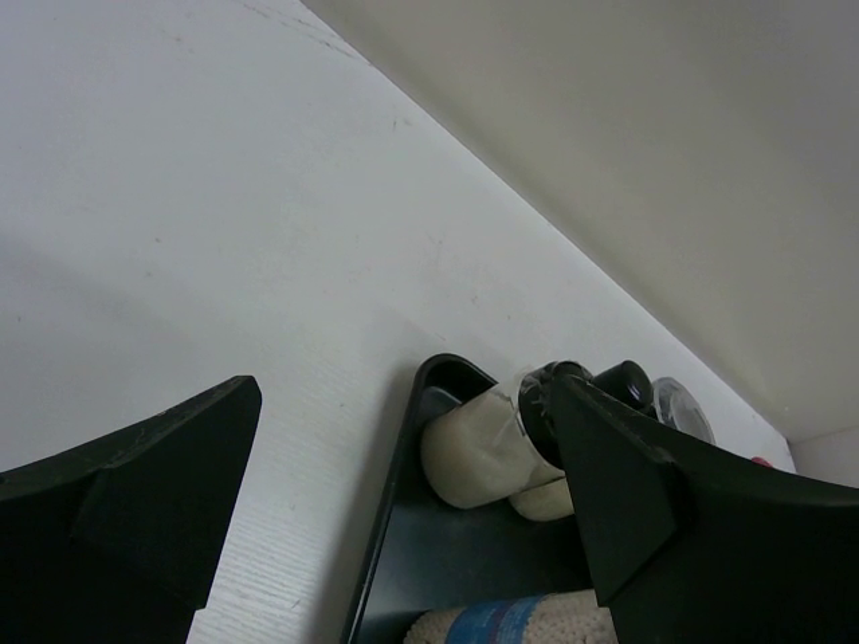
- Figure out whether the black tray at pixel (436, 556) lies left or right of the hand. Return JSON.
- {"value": "right"}
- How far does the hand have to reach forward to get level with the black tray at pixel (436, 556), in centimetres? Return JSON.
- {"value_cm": 1.1}
